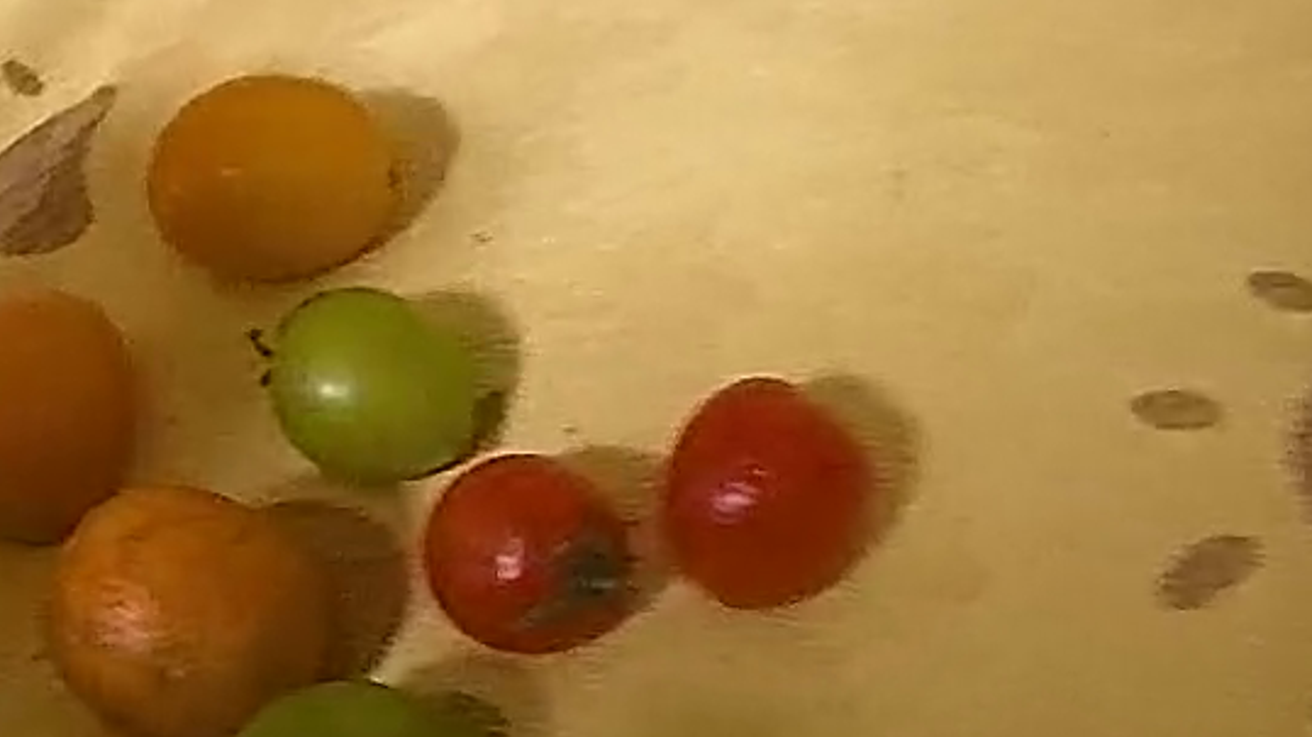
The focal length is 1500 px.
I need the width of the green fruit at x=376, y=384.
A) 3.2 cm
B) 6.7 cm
A) 3.2 cm
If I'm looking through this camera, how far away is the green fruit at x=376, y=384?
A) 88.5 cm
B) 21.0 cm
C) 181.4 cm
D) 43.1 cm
B) 21.0 cm
